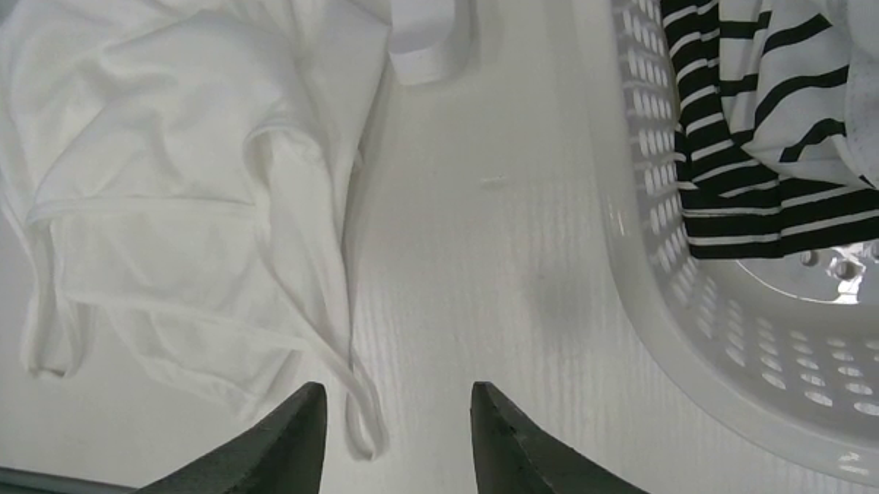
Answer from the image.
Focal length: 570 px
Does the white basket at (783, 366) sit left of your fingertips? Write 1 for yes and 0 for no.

0

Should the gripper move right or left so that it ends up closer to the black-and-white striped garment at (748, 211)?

right

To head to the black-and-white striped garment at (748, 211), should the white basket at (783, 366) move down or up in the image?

up

